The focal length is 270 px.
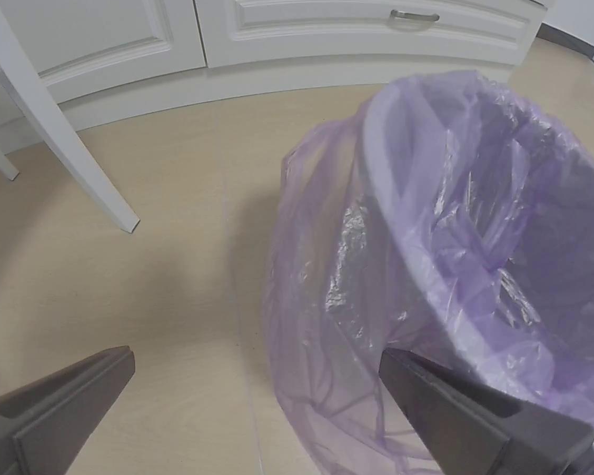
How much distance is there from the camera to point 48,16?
0.235 meters

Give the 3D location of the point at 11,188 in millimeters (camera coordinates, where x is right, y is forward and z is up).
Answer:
(-590, 375, 97)

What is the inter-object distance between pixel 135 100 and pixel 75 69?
0.434ft

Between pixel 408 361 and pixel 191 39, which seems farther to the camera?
pixel 191 39

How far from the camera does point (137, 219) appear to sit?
1.189 ft

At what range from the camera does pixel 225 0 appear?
329 mm

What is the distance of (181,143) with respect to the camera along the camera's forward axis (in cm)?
44.7

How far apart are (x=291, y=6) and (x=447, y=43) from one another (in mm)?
357

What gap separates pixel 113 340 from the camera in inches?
11.31

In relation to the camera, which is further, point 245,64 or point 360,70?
point 360,70

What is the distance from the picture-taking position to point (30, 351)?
0.257m

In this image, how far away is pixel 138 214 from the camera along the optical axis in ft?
1.223

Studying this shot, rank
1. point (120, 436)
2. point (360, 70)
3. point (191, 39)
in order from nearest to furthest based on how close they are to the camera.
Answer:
1. point (120, 436)
2. point (191, 39)
3. point (360, 70)

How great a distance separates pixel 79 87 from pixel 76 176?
0.288 meters

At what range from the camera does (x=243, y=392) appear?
11.05 inches

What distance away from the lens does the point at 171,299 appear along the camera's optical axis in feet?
1.052

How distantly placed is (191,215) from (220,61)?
0.291 m

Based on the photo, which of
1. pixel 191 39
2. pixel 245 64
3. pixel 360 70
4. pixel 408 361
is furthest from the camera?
pixel 360 70

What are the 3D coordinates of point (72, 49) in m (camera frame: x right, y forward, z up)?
(-0.368, 0.301, 0.319)

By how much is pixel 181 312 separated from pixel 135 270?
9.3 cm

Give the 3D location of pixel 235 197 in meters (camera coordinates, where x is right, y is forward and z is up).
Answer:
(-0.092, 0.399, 0.060)

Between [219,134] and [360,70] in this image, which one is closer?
[219,134]

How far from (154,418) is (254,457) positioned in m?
0.121
